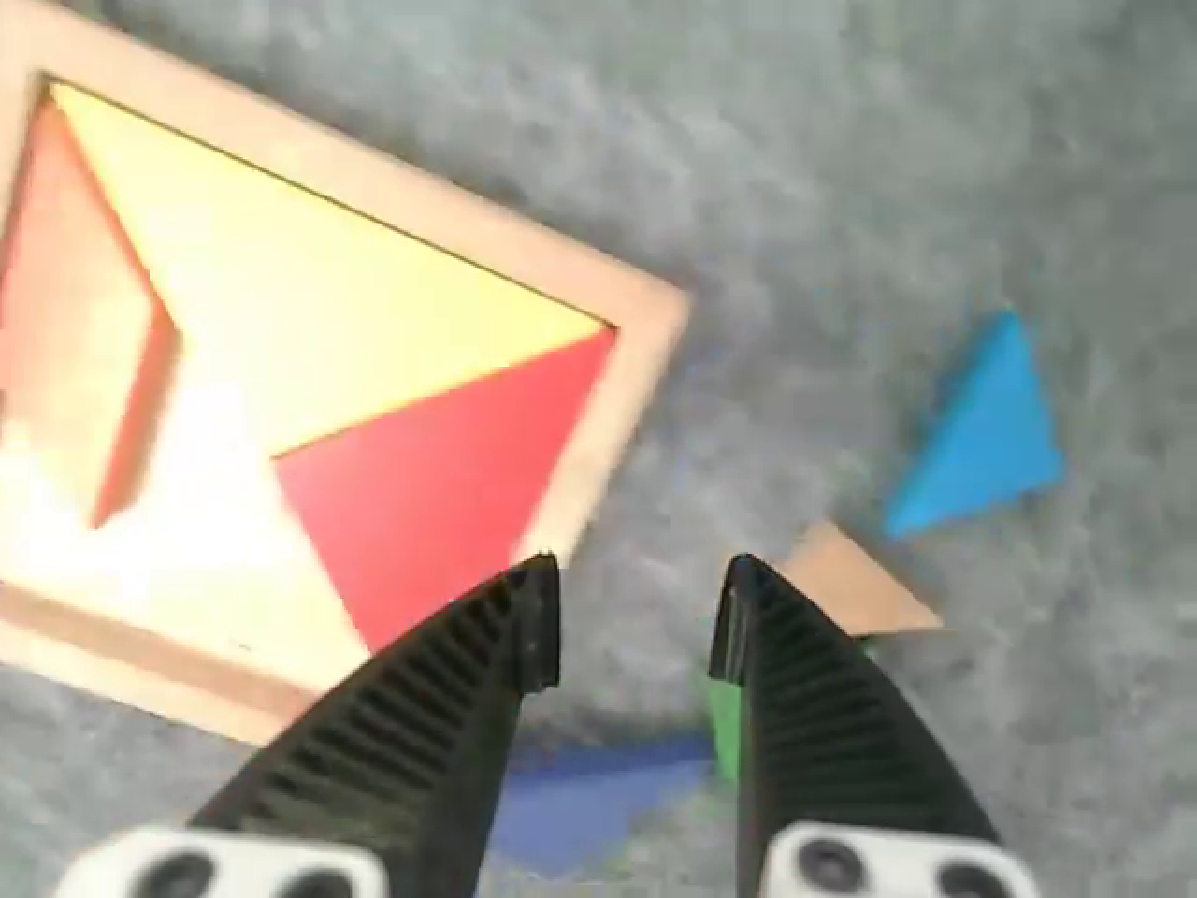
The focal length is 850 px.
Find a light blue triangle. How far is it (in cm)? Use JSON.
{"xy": [977, 436], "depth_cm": 16.4}
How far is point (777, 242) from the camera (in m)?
0.158
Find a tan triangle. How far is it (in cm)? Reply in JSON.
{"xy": [851, 586], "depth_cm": 17.8}
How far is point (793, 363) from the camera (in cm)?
16.6
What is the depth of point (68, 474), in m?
0.162
